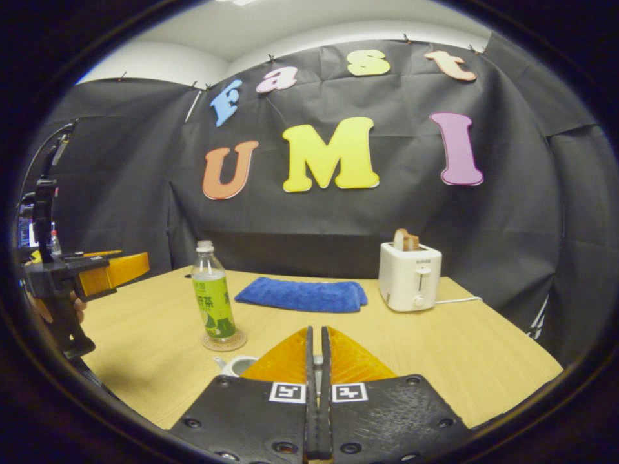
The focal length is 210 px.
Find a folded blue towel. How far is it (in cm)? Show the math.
Position in the image: (299, 295)
Edge pixels: (240, 292), (367, 298)
Size in the image = √((367 − 240)² + (298 − 292)²) = 127 px
True size ≈ 37.3 cm
Distance = focal length × true size / size in the image = 210 × 37.3 / 127 = 61.7 cm
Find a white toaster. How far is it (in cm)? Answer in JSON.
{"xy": [410, 277], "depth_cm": 44.7}
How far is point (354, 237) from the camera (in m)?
0.723
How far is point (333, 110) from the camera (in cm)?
66.8
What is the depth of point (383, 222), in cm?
67.8
